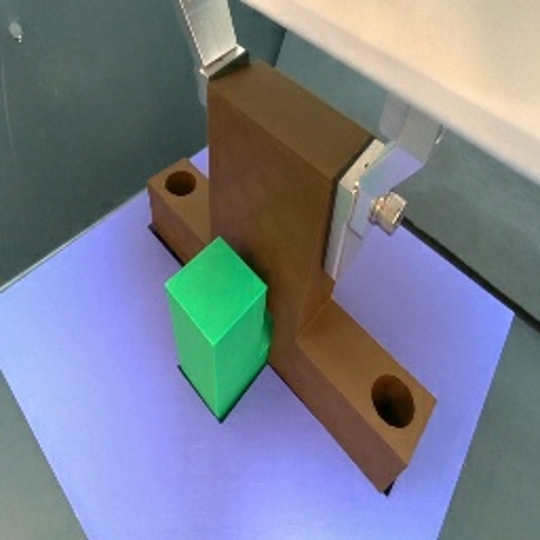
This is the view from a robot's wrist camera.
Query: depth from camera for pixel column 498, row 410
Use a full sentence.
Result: The z-distance from the camera to pixel column 498, row 410 is 9.3 in.
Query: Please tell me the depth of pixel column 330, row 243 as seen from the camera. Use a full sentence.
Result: Pixel column 330, row 243 appears at a camera distance of 4.8 in.
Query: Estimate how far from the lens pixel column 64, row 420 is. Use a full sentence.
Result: The distance from the camera to pixel column 64, row 420 is 6.1 in.
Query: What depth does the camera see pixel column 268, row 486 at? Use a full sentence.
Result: Looking through the camera, pixel column 268, row 486 is about 5.9 in away.
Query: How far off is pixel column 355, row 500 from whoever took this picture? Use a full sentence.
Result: Pixel column 355, row 500 has a depth from the camera of 5.9 in.
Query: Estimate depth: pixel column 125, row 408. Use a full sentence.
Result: Relative to the camera, pixel column 125, row 408 sits at a depth of 6.3 in.
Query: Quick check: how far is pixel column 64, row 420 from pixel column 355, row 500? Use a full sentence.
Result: The direct distance between pixel column 64, row 420 and pixel column 355, row 500 works out to 5.5 in.
